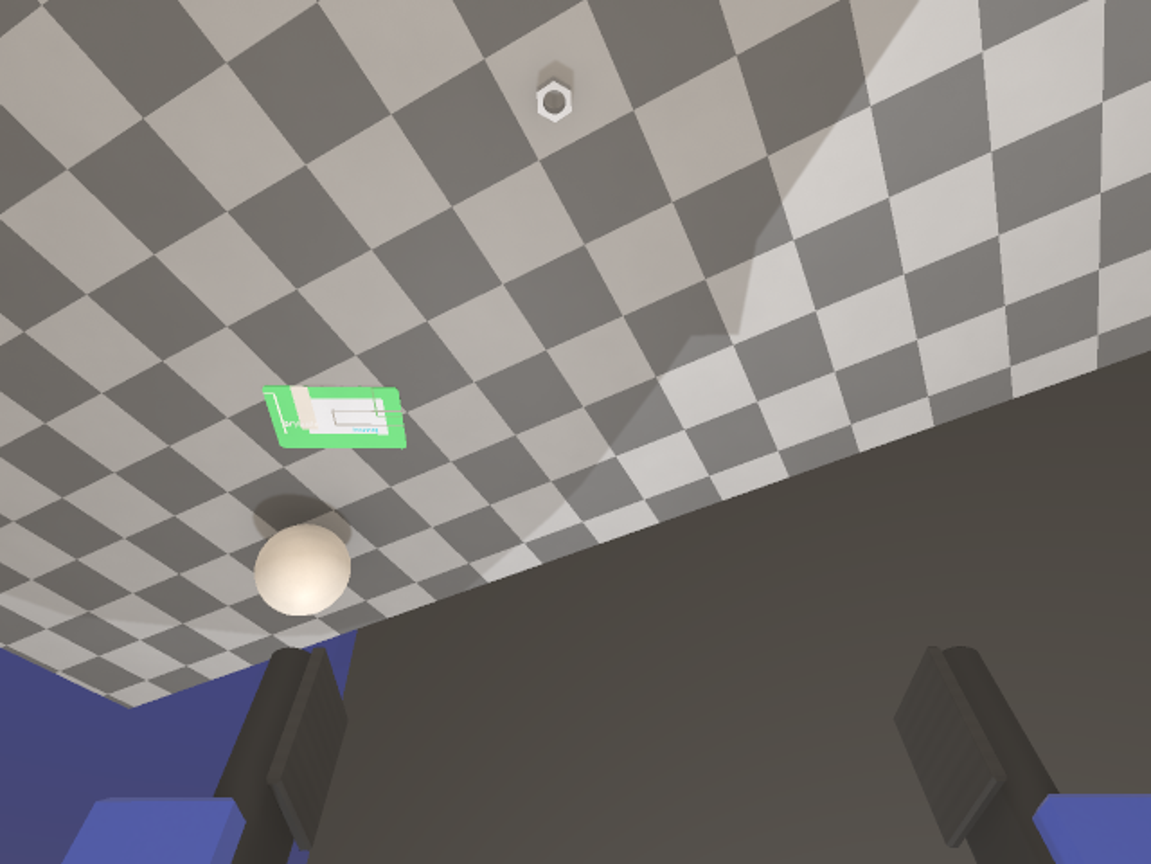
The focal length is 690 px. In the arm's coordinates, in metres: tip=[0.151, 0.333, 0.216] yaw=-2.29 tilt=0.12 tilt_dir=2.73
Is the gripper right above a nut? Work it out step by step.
Nut: pixel (563, 107)
Going straight down, the gripper lands at: (566, 117)
Offset right in the picture: about -0.002 m
Offset up in the picture: about 0.006 m
Picture right, in the arm's axes = (cos(yaw), sin(yaw)) = (cos(-2.29), sin(-2.29)) = (-0.659, -0.752)
Picture up, in the arm's axes = (-sin(yaw), cos(yaw)) = (0.752, -0.659)
Move = offset right * picture right + offset up * picture up = -0.002 * (-0.659, -0.752) + 0.006 * (0.752, -0.659) = (0.006, -0.002) m
Target = tip + move = (0.151, 0.333) + (0.006, -0.002) = (0.157, 0.331) m
Distance to move = sqrt(0.006^2 + (-0.002)^2) = 0.006 m
Lined up (within 0.02 m)? 0.006 < 0.02, so yes
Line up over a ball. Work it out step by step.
Ball: pixel (303, 569)
Going straight down, the gripper lands at: (566, 117)
Offset right in the picture: about -0.187 m
Offset up in the picture: about -0.284 m
Picture right, in the arm's axes = (cos(yaw), sin(yaw)) = (cos(-2.29), sin(-2.29)) = (-0.659, -0.752)
Picture up, in the arm's axes = (-sin(yaw), cos(yaw)) = (0.752, -0.659)
Move = offset right * picture right + offset up * picture up = -0.187 * (-0.659, -0.752) + (-0.284) * (0.752, -0.659) = (-0.090, 0.328) m
Target = tip + move = (0.151, 0.333) + (-0.090, 0.328) = (0.061, 0.661) m
Distance to move = sqrt((-0.090)^2 + 0.328^2) = 0.340 m
Lined up before moving (within 0.02 m)? 0.340 >= 0.02, so no
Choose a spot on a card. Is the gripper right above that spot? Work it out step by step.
Card: pixel (335, 416)
Going straight down, the gripper lands at: (566, 117)
Offset right in the picture: about -0.155 m
Offset up in the picture: about -0.187 m
Picture right, in the arm's axes = (cos(yaw), sin(yaw)) = (cos(-2.29), sin(-2.29)) = (-0.659, -0.752)
Picture up, in the arm's axes = (-sin(yaw), cos(yaw)) = (0.752, -0.659)
Move = offset right * picture right + offset up * picture up = -0.155 * (-0.659, -0.752) + (-0.187) * (0.752, -0.659) = (-0.038, 0.240) m
Target = tip + move = (0.151, 0.333) + (-0.038, 0.240) = (0.113, 0.573) m
Distance to move = sqrt((-0.038)^2 + 0.240^2) = 0.243 m
Lined up (within 0.02 m)? 0.243 >= 0.02, so no
